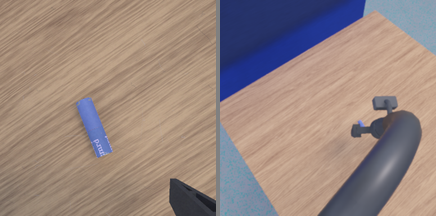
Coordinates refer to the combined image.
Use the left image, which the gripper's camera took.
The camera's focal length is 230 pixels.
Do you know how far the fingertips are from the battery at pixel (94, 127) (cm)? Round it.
6
